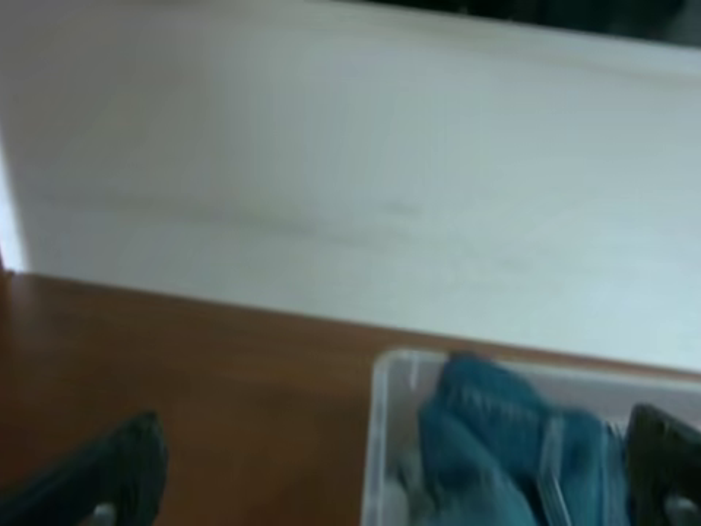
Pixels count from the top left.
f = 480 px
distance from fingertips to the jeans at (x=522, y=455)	269 mm.
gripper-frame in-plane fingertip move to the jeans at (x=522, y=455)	Right: 86 mm / down: 193 mm.
